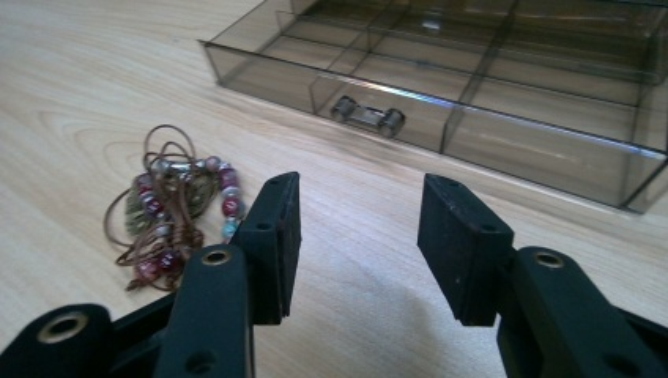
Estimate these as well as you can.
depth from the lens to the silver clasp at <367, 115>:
16.1 centimeters
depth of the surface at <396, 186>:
15.2 centimeters
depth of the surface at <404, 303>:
11.9 centimeters
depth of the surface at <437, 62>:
21.0 centimeters
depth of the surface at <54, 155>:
19.5 centimeters
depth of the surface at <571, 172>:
14.6 centimeters
